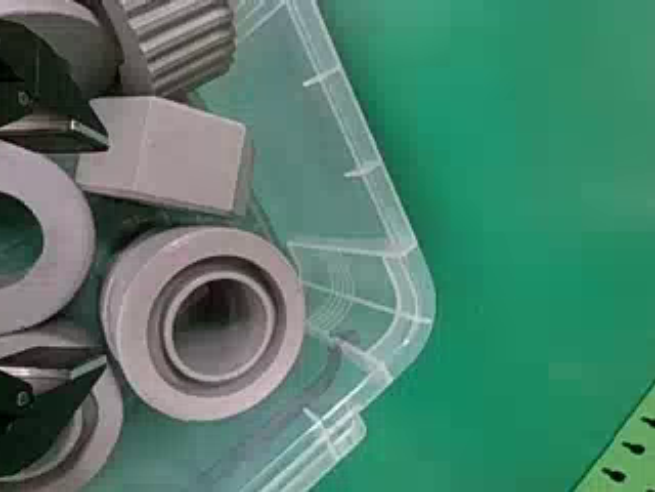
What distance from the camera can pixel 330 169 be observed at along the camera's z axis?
0.23 meters

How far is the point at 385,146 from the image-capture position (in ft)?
1.33

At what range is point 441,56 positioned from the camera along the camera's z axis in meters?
0.43

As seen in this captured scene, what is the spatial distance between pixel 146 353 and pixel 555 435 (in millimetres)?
545

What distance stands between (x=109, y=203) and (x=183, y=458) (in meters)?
0.16

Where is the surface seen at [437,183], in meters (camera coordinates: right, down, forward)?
(0.105, -0.061, 0.438)

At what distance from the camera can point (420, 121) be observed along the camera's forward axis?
42.3 centimetres

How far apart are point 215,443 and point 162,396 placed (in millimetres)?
52

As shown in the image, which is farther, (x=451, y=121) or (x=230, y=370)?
(x=451, y=121)

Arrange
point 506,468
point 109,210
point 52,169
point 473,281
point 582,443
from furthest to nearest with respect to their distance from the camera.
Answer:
point 582,443 > point 506,468 > point 473,281 > point 109,210 > point 52,169

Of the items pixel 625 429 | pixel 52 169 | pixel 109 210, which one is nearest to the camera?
pixel 52 169

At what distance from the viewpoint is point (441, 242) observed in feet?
1.46

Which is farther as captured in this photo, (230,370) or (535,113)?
(535,113)

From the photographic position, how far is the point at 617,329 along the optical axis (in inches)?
24.14

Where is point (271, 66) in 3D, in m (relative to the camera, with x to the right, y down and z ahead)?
(-0.029, -0.091, 0.223)

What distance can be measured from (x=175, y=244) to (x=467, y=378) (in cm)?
37.5

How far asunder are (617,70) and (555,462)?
0.49 meters

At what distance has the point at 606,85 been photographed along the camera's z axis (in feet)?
1.84

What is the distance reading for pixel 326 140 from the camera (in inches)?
8.79

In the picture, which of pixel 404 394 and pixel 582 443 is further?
pixel 582 443

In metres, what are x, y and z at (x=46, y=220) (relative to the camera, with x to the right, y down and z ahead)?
(-0.144, -0.013, 0.215)

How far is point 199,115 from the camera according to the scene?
21.7cm

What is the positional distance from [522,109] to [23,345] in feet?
1.64
